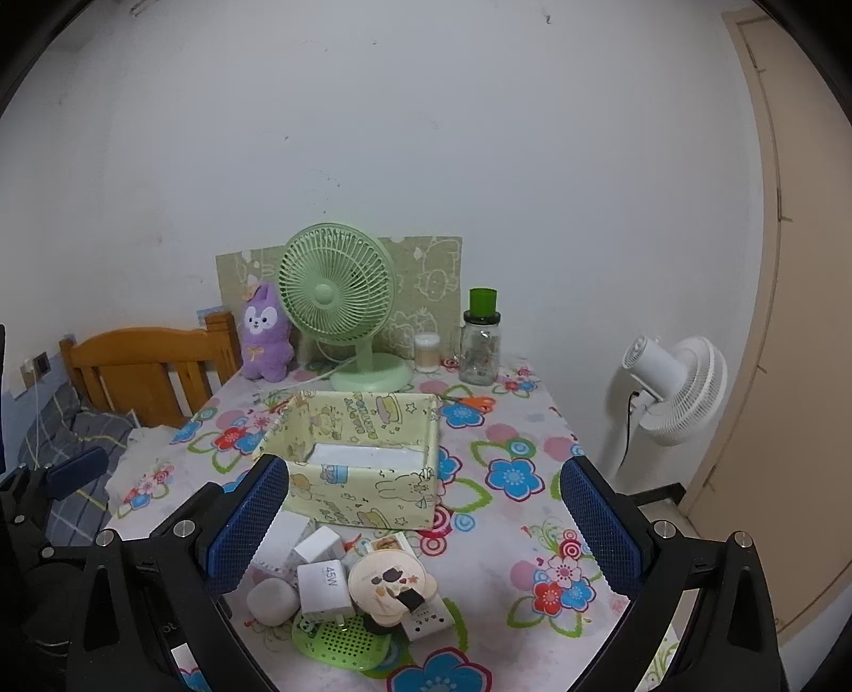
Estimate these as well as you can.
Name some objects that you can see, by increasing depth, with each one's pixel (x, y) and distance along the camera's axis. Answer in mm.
1. white power adapter: [433, 616]; 227 mm
2. white power adapter: [324, 595]; 231 mm
3. round cartoon dog item: [375, 582]; 252 mm
4. white power adapter: [324, 544]; 284 mm
5. green desk fan: [336, 283]; 491 mm
6. orange scissors: [484, 405]; 586 mm
7. white fan: [683, 387]; 587 mm
8. glass jar: [478, 354]; 631 mm
9. purple plush toy: [267, 351]; 658 mm

